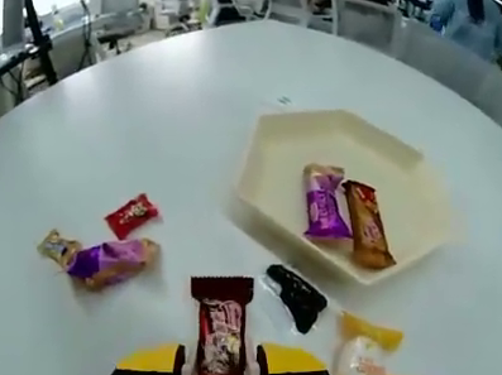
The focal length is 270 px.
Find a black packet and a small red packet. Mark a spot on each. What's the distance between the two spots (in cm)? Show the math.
Black packet: at (297, 297), depth ≈ 17.5 cm
Small red packet: at (130, 215), depth ≈ 21.6 cm
Gap across the image ≈ 14.1 cm
Depth gap = 21.6 - 17.5 = 4.1 cm
Straight-line distance = √(gap across the image² + depth gap²) = √(14.1² + 4.1²) = 14.7 cm
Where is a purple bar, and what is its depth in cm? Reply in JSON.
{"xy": [324, 201], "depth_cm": 20.4}
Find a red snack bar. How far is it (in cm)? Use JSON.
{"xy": [220, 351], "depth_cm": 12.6}
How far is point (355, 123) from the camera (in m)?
0.268
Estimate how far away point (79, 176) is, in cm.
26.6
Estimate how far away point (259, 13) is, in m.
2.442
